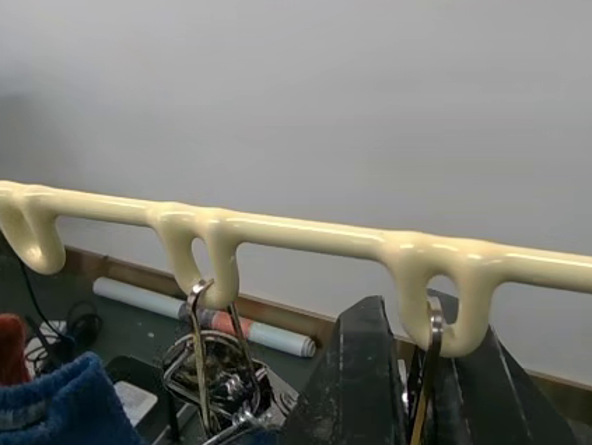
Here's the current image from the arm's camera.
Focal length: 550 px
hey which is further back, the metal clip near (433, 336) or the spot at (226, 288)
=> The spot at (226, 288)
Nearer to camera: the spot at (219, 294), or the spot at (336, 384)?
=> The spot at (336, 384)
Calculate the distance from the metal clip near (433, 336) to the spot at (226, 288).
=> Roughly 1.6 inches
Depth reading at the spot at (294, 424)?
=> Roughly 2.6 inches
